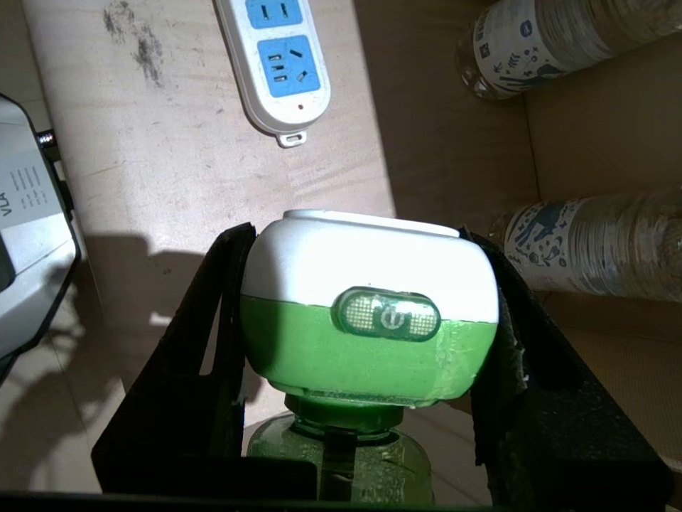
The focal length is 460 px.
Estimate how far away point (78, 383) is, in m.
0.913
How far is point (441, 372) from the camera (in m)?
0.077
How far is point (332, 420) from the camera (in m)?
0.080
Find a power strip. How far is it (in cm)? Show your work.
Pixel: (268, 25)
Endpoints: (236, 78), (323, 54)
Span in the image = √((323 - 236)² + (78 - 54)²) = 90 px
Real span ≈ 5.6 cm
Depth = focal length · real span / span in the image = 460 · 5.6 / 90 = 28.6 cm
